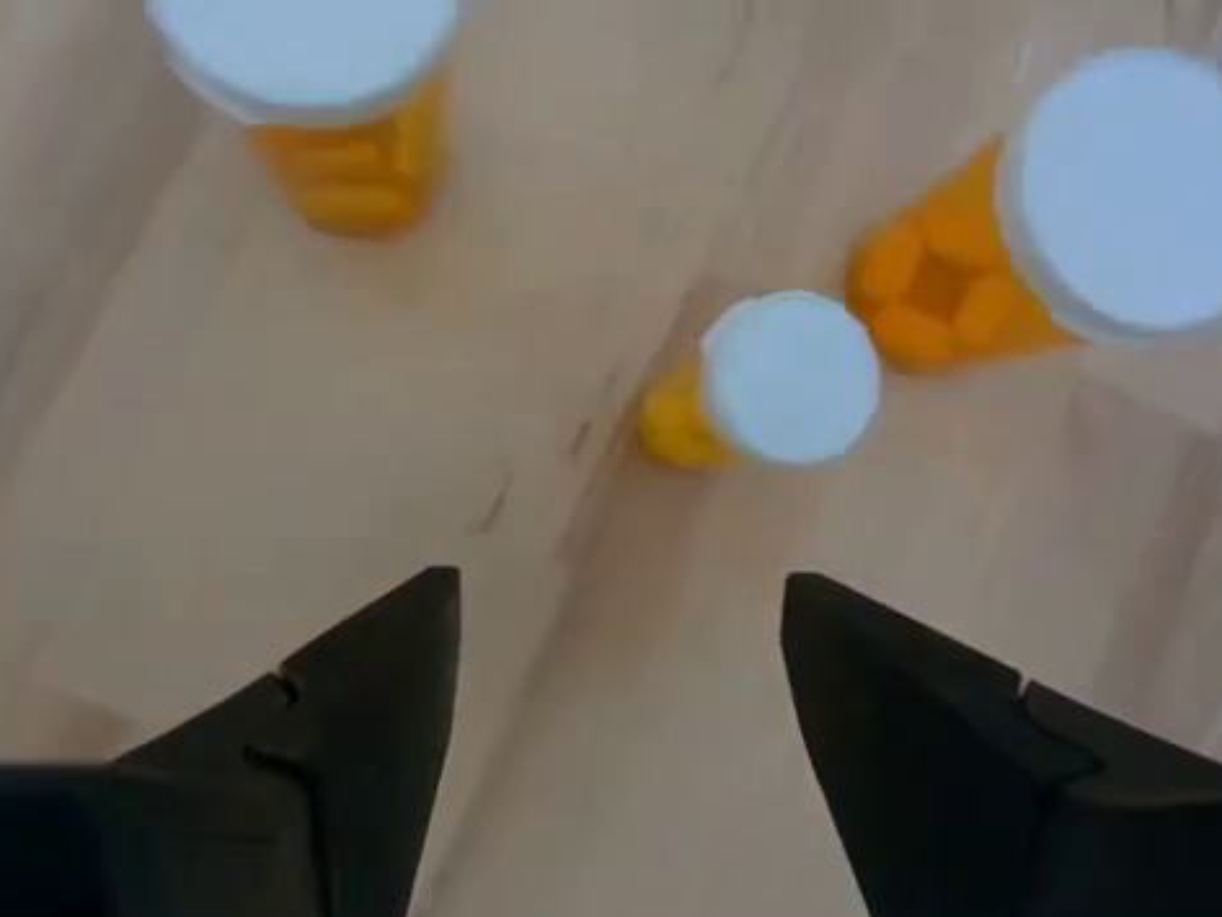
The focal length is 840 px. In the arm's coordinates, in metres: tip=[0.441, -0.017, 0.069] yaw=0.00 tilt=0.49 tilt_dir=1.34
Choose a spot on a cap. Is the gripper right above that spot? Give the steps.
Cap: pixel (308, 47)
Spot straight below the gripper: (567, 603)
Error right in the picture ~ -0.046 m
Error up in the picture ~ 0.078 m
Picture right, in the arm's axes = (cos(yaw), sin(yaw)) = (cos(0.00), sin(0.00)) = (1.000, 0.000)
Picture up, in the arm's axes = (-sin(yaw), cos(yaw)) = (0.000, 1.000)
Move = error right * picture right + error up * picture up = -0.046 * (1.000, 0.000) + 0.078 * (0.000, 1.000) = (-0.046, 0.078) m
Goal = tip + move = (0.441, -0.017) + (-0.046, 0.078) = (0.395, 0.061) m
Length of the move = sqrt((-0.046)**2 + 0.078**2) = 0.091 m
Lined up (within 0.02 m)? 0.091 >= 0.02, so no
